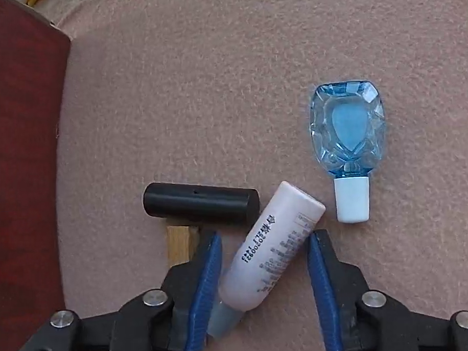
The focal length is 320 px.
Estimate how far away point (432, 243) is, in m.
0.113
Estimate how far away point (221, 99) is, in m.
0.152
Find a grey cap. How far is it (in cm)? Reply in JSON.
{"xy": [226, 317], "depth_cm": 11.8}
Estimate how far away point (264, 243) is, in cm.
11.4
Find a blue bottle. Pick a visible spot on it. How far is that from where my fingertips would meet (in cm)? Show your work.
Where the fingertips would meet: at (266, 244), depth ≈ 12.9 cm
Blue bottle: at (348, 126), depth ≈ 11.8 cm
Forward = object depth − fingertip depth = 11.8 − 12.9 = -1.1 cm
Right of the fingertips ≈ 3.2 cm
Down from the fingertips ≈ -4.8 cm
Total distance = √(forward² + right² + down²) = √((-1.1)² + 3.2² + (-4.8)²) = 5.9 cm
